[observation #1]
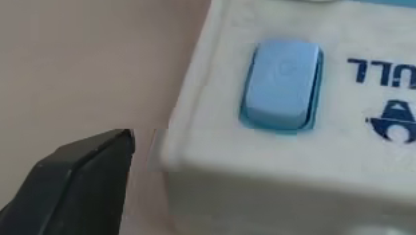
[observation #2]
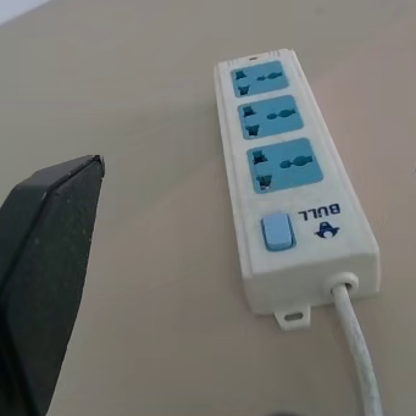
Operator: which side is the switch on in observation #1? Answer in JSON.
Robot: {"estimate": "right"}
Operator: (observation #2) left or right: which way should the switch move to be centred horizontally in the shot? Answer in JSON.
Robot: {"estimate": "left"}
